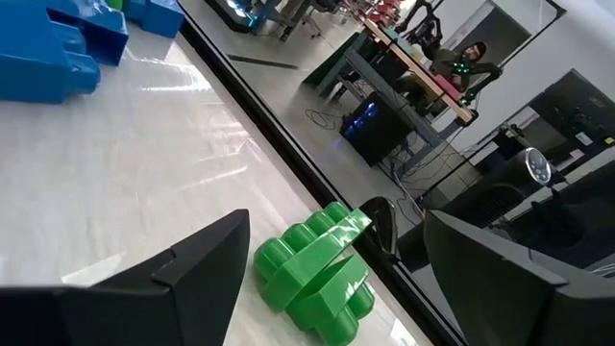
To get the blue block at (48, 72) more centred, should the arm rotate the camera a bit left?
yes

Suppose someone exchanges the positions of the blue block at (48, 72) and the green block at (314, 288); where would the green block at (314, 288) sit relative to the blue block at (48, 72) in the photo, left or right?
left

